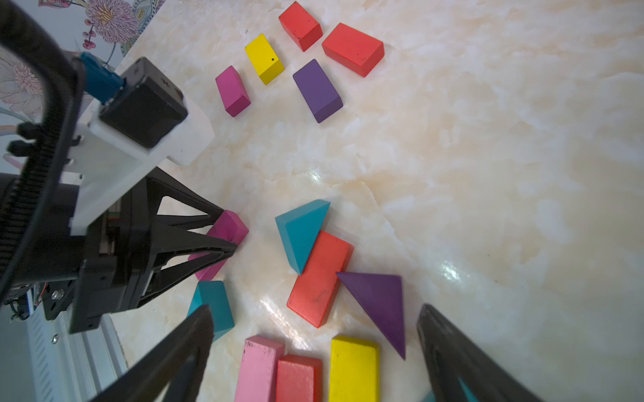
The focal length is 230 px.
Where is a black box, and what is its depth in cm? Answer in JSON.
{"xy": [143, 104], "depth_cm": 9.8}
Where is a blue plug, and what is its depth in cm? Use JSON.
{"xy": [100, 81], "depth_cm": 9.3}
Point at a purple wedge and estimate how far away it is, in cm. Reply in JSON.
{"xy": [379, 303], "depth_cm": 13.5}
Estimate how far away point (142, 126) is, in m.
0.104
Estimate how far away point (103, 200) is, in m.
0.118
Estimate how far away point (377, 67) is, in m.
0.221
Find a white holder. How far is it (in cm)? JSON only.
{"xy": [114, 156], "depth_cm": 11.5}
